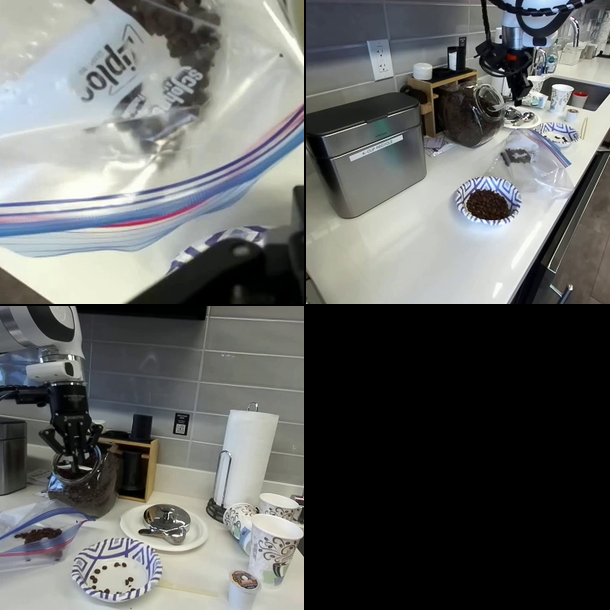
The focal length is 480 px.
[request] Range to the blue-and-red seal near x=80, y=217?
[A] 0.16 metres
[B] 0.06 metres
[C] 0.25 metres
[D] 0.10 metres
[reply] [C] 0.25 metres
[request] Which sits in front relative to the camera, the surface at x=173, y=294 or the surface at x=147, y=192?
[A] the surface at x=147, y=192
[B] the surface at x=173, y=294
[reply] [B] the surface at x=173, y=294
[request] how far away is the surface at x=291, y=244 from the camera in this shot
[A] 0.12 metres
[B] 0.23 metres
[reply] [A] 0.12 metres
